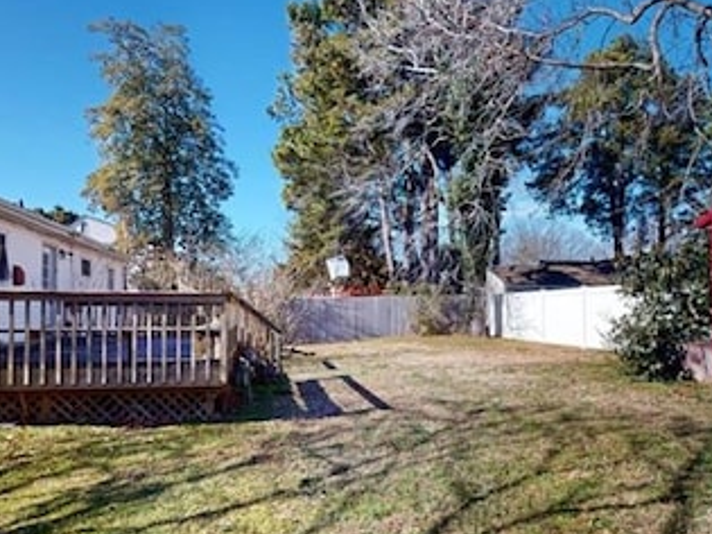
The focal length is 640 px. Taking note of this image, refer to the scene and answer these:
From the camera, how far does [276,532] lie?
3403 millimetres

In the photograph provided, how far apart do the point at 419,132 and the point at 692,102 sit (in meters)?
11.1

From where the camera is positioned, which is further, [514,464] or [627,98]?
[627,98]

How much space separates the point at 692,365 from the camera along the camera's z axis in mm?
9382

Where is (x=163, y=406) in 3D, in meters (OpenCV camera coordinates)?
(-2.03, 1.47, 6.65)

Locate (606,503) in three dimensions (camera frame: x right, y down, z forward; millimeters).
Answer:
(1485, 1406, 3756)

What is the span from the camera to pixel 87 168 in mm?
25411

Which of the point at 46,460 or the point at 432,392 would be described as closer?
the point at 46,460

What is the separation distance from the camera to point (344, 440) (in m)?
5.59

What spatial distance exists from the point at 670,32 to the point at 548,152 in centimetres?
662

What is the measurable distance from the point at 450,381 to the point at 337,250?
15.6 metres

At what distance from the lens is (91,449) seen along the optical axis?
539 centimetres

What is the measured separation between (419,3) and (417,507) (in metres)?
10.6

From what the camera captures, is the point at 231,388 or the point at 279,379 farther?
the point at 279,379

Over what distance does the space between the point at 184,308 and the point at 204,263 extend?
46.2ft

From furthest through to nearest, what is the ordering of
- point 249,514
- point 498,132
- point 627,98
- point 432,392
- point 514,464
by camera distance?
point 627,98
point 498,132
point 432,392
point 514,464
point 249,514

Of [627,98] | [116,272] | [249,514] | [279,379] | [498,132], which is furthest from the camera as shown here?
[116,272]

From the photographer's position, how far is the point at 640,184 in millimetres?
23871

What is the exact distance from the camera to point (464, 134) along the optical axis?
48.4 feet

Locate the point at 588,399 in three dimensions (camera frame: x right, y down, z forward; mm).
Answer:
(2765, 1587, 7608)

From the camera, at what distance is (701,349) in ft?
30.3

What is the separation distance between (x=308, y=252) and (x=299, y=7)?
28.5 ft

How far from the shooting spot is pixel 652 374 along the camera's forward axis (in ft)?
31.1
